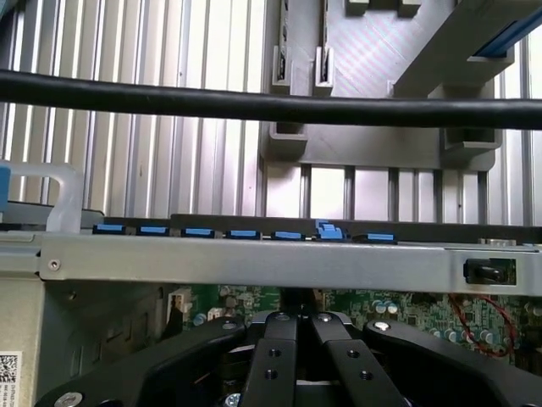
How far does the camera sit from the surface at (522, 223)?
29.4 centimetres.
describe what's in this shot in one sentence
A black gripper reaches toward a metal rail on an opened piece of electronic equipment, with green circuit board below, ribbed metal and a grey block above, and a thick dark line running across the top.
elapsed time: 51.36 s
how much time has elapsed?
51.36 s
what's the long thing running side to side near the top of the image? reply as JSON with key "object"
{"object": "black cable"}
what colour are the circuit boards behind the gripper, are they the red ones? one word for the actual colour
Green
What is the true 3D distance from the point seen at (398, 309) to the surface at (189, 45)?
29.9 centimetres.
